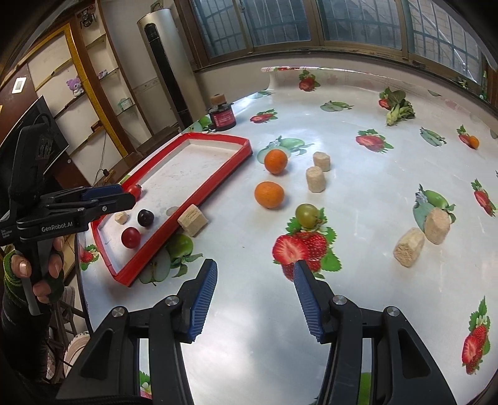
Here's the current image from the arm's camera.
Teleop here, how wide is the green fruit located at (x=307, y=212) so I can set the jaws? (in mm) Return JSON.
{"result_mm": 26}

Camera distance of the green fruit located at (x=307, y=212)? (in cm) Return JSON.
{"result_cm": 20.0}

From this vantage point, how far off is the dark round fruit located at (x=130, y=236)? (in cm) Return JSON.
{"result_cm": 23.4}

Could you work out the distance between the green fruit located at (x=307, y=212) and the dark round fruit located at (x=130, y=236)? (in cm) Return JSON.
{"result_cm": 24.0}

